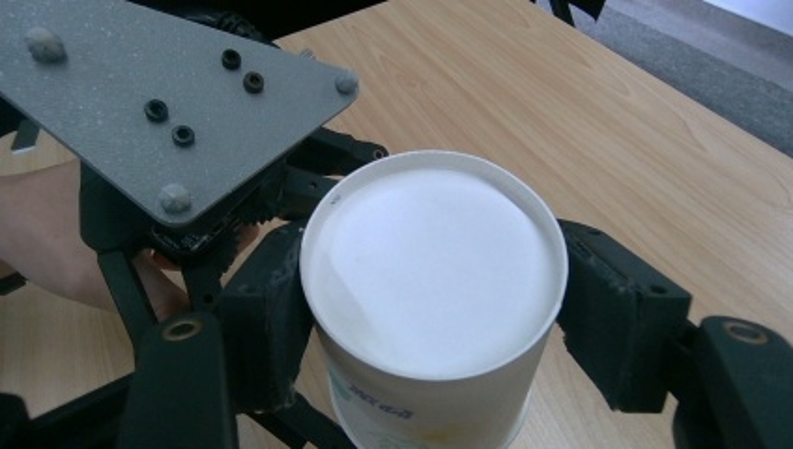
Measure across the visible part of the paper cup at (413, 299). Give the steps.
True size: about 4.7 cm
Endpoints: (309, 299), (560, 299)
Size in pixels = 560 - 309 = 251 px
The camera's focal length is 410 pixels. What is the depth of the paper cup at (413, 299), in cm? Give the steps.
Depth = focal length * true size / size in pixels = 410 * 4.7 / 251 = 7.7 cm
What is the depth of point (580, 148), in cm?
34.5
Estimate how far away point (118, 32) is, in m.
0.09
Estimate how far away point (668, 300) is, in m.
0.07
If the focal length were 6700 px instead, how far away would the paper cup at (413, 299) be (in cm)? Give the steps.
Depth = focal length * true size / size in pixels = 6700 * 4.7 / 251 = 125.5 cm
